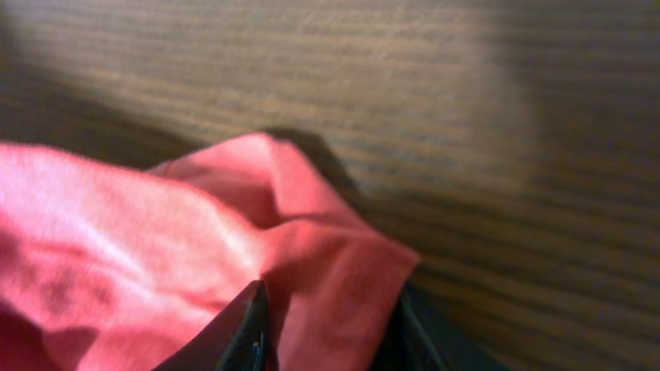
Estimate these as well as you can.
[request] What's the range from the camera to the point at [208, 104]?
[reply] Depth: 0.134 m.
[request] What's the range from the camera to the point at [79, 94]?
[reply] Depth: 0.157 m.
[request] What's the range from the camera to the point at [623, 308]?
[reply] Depth: 0.085 m.
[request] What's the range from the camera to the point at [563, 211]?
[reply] Depth: 0.092 m.
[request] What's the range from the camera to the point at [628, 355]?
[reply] Depth: 0.083 m.
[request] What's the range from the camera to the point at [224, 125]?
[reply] Depth: 0.130 m.
